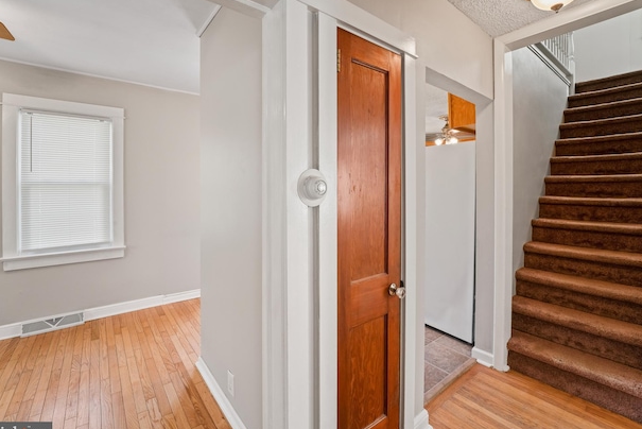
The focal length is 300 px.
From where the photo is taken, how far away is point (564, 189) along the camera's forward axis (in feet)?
9.80

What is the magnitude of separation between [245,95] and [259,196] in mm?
561

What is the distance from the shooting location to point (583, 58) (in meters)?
4.72

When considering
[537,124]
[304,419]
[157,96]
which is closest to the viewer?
[304,419]

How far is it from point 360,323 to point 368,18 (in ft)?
4.51

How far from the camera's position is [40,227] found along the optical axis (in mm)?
2974

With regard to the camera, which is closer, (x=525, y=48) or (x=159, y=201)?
(x=525, y=48)

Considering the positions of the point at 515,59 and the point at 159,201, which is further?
the point at 159,201

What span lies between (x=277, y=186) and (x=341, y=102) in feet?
1.50

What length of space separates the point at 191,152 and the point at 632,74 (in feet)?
17.9

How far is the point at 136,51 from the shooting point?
265cm

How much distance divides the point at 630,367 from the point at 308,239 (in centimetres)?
242

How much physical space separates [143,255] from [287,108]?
129 inches

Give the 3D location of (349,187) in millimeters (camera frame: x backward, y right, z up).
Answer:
(-1309, 125, 118)

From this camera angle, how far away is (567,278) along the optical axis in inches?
94.5

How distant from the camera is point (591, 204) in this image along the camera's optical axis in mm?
2665

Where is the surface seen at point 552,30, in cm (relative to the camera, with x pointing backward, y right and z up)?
(-209, 160, 127)

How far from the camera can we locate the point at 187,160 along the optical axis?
12.5 ft

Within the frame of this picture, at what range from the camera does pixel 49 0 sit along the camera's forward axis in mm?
1916

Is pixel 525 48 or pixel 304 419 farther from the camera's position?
pixel 525 48

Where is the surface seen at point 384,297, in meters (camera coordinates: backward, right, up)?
(-1.46, 0.31, -0.41)

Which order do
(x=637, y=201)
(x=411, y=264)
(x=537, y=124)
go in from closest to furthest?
1. (x=411, y=264)
2. (x=637, y=201)
3. (x=537, y=124)

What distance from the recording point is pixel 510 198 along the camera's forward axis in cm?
240
